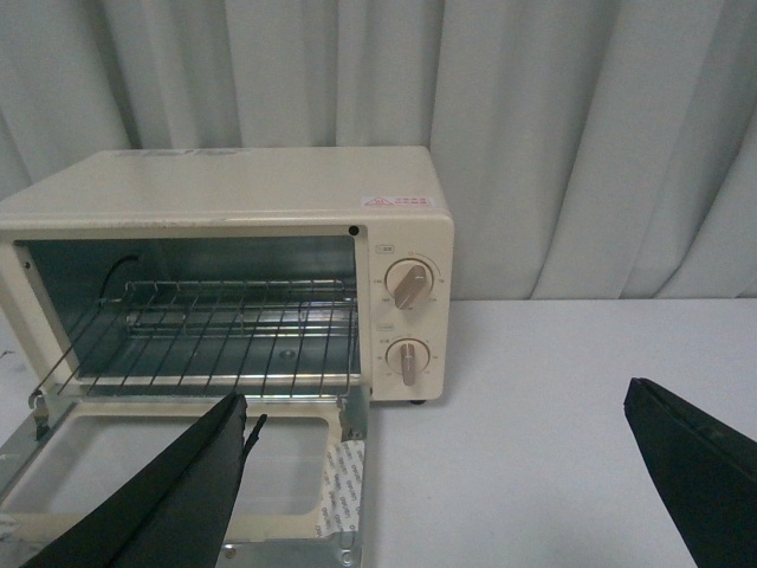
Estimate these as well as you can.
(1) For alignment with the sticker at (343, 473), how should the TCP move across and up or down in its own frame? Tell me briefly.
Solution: It's 1.4 in to the left and 8.9 in down.
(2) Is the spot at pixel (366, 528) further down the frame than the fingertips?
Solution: Yes.
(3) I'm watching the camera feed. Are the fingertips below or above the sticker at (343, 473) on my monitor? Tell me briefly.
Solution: The fingertips appear above the sticker at (343, 473) in the photo.
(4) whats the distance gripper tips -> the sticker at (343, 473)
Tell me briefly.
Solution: About 11.0 in from the sticker at (343, 473).
